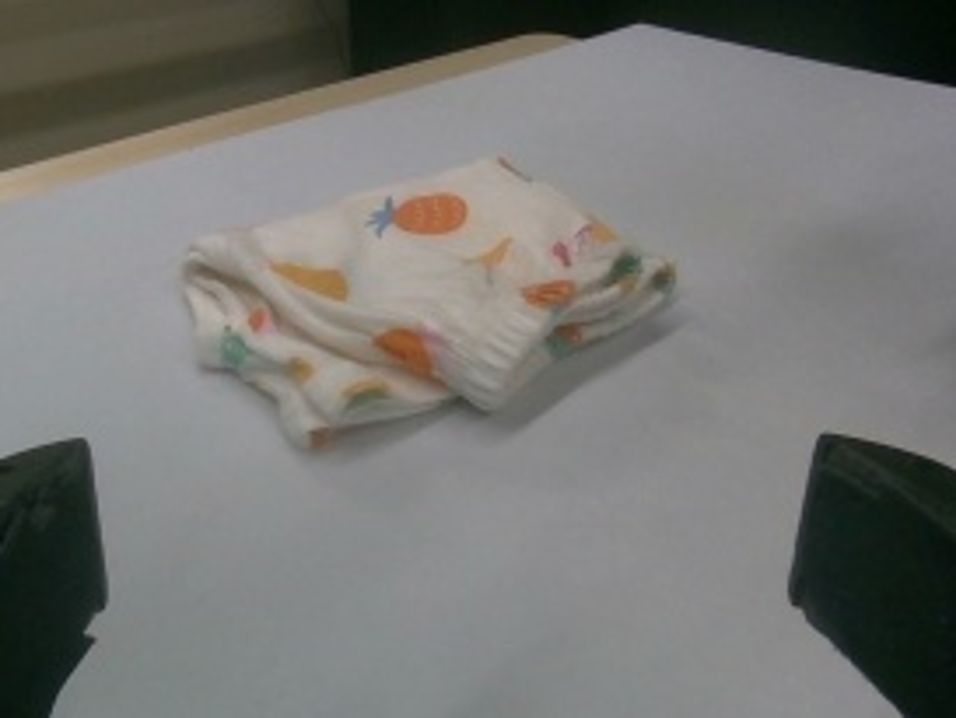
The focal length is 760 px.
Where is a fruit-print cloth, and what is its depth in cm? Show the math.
Pixel: (390, 306)
Edge pixels: (199, 362), (628, 245)
Apparent span = sqrt((628 - 199)^2 + (362 - 245)^2) = 445 px
Real span: about 15.1 cm
Depth = focal length * real span / apparent span = 760 * 15.1 / 445 = 25.8 cm
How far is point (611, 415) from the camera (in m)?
0.24
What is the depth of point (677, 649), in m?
0.17
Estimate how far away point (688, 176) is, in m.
0.38
